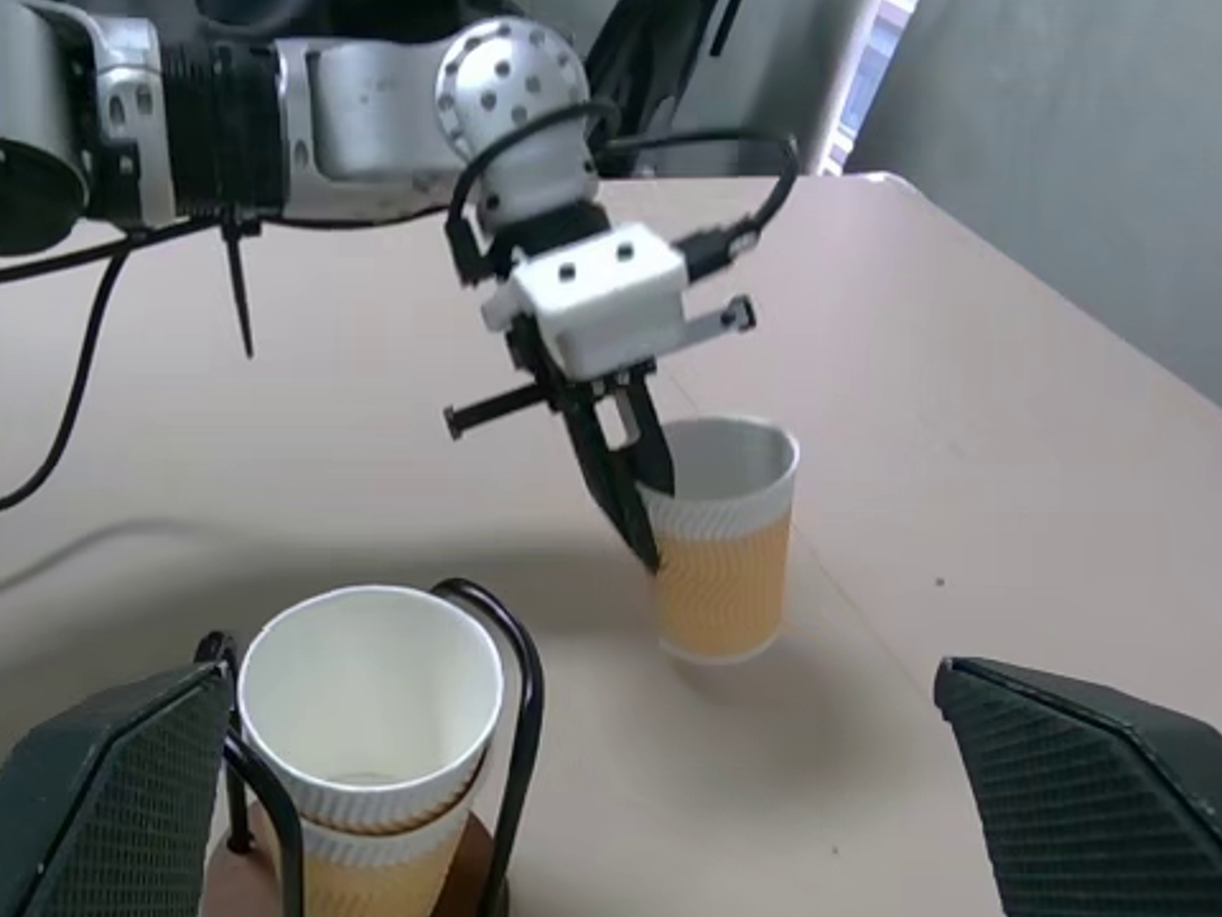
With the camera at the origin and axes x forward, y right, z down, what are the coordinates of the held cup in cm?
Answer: (38.0, 9.1, -2.0)
